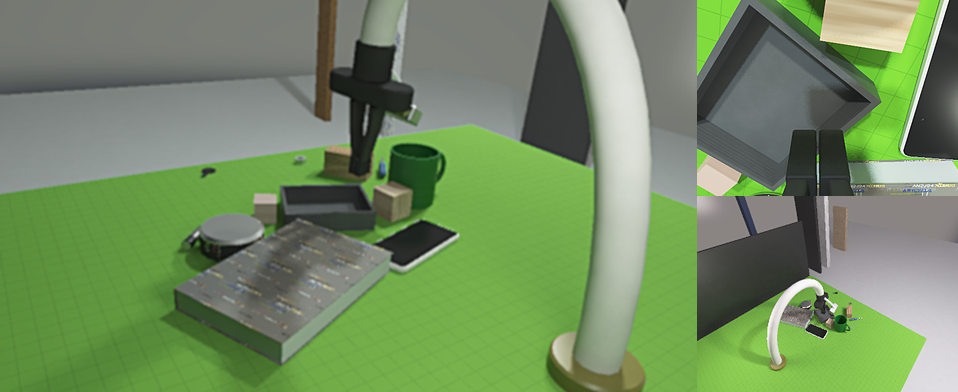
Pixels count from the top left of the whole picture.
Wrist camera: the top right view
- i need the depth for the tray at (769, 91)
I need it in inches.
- roughly 6.7 inches
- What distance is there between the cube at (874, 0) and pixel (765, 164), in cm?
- roughly 17.5 centimetres
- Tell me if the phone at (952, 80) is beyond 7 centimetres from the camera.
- yes
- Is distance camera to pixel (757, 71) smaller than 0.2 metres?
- yes
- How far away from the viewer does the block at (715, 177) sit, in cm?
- roughly 18.3 centimetres
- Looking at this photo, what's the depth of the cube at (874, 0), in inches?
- roughly 3.8 inches
